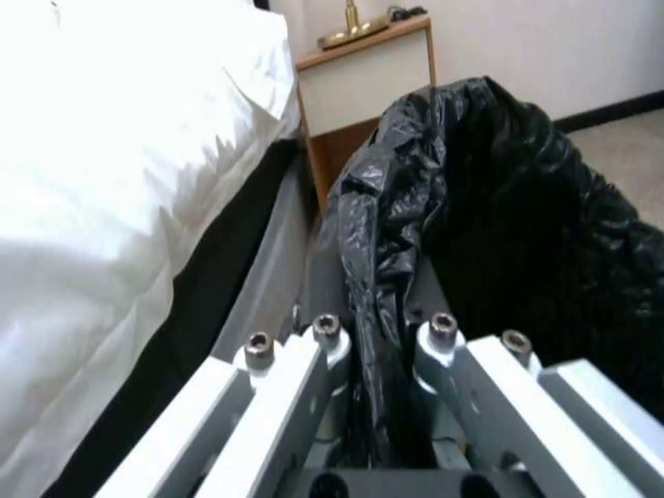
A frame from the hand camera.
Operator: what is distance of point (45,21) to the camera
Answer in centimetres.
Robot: Around 39.6 cm.
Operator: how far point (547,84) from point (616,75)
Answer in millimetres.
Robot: Somewhere around 223 mm.
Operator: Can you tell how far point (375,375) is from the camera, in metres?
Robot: Point (375,375) sits about 0.088 m away.
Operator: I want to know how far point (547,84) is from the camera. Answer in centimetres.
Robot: Its depth is about 121.0 cm.
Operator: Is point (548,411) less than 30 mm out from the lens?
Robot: no
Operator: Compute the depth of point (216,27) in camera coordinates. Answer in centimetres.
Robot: The depth is 68.7 cm.
